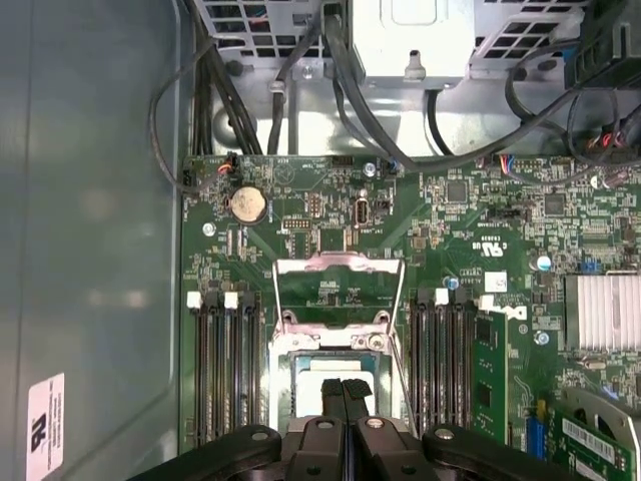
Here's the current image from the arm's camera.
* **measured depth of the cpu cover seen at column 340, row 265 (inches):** 9.2
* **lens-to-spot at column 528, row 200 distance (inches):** 9.2
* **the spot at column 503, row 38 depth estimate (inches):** 8.8
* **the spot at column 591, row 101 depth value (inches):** 9.7
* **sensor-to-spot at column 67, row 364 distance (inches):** 5.2
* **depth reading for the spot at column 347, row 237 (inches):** 9.2
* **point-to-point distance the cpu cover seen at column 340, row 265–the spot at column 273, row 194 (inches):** 2.2
